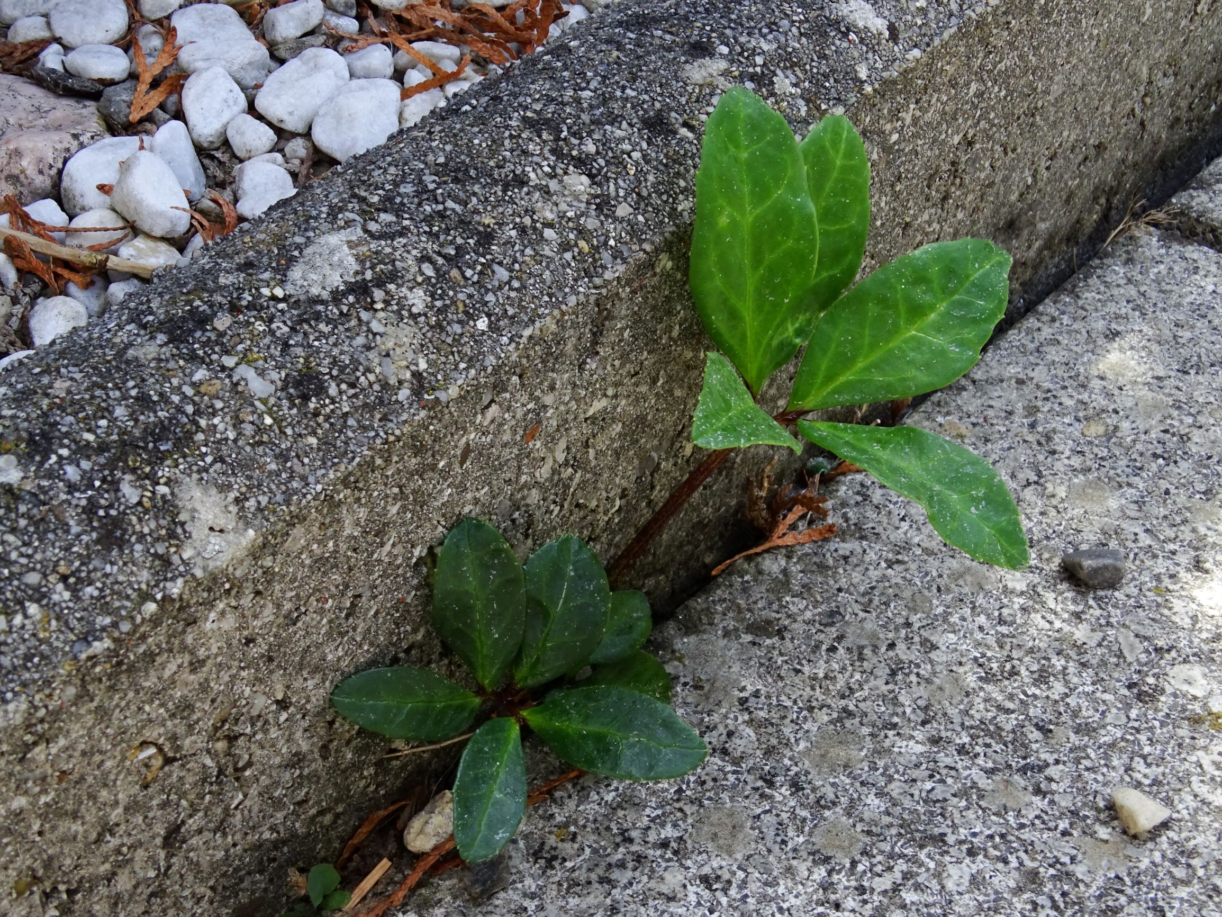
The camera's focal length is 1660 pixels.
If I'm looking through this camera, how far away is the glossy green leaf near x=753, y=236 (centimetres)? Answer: 37.7 cm.
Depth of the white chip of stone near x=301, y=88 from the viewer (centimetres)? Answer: 44.1 cm.
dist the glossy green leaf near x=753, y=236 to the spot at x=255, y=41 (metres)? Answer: 0.162 m.
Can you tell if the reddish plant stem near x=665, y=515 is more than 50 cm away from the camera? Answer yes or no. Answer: No.
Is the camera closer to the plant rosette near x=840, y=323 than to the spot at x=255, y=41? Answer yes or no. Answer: Yes.
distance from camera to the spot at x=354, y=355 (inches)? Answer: 13.7 in.
